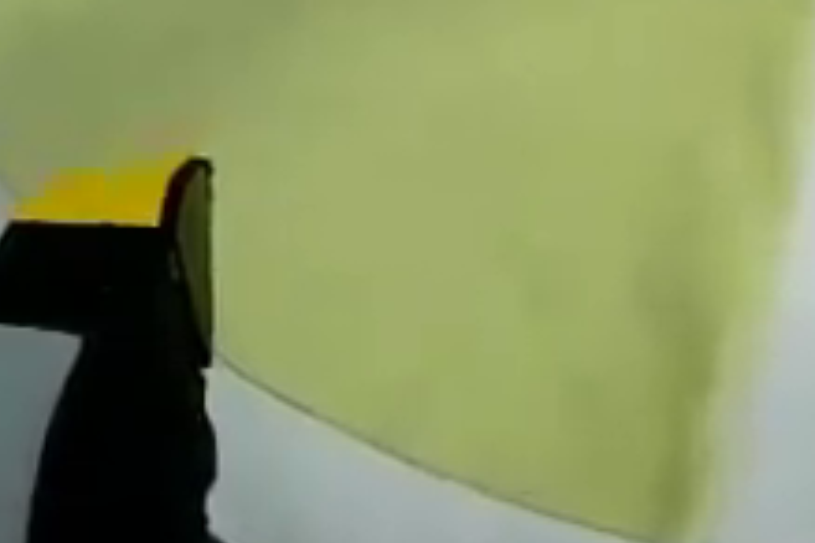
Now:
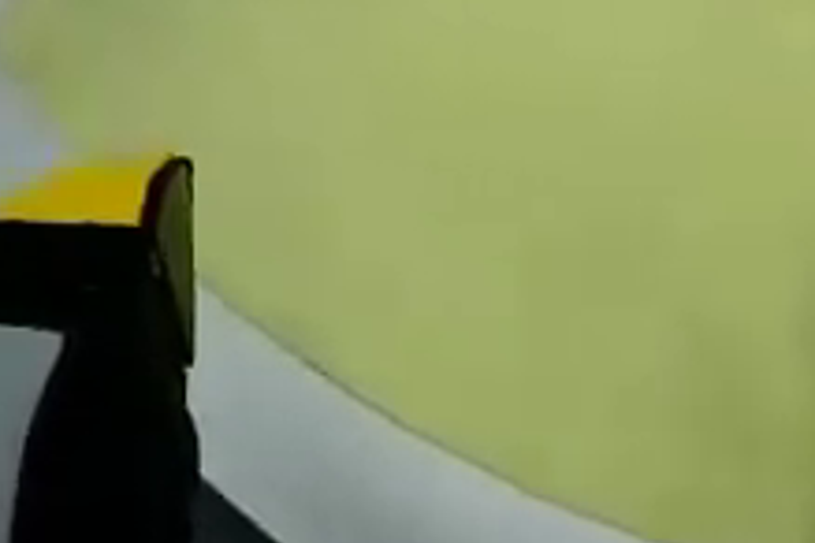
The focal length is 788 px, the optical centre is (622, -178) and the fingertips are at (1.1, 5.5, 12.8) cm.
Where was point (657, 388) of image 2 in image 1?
[509, 361]
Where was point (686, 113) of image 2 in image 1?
[522, 109]
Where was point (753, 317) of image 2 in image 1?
[587, 293]
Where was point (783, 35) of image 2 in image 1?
[605, 34]
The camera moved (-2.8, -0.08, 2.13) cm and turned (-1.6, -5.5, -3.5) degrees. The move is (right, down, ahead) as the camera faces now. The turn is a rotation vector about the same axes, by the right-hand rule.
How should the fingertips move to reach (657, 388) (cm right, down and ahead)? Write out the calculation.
Match in image 1: (509, 361)
Lens distortion: too large to triangulate
Estimated depth: about 13.5 cm
Right of the camera: about 0.7 cm
Down from the camera: about 12.0 cm
Offset = (right, down, depth) - fingertips = (0.7, 12.0, 13.5) - (1.1, 5.5, 12.8) = (-0.4, 6.5, 0.7) cm
Would closing now pinch that exact spot? no
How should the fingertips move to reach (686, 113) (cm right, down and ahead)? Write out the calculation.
Match in image 1: (522, 109)
Lens distortion: too large to triangulate
Estimated depth: about 18.3 cm
Right of the camera: about 1.6 cm
Down from the camera: about 7.1 cm
Offset = (right, down, depth) - fingertips = (1.6, 7.1, 18.3) - (1.1, 5.5, 12.8) = (0.5, 1.6, 5.5) cm
Would closing now pinch that exact spot? no
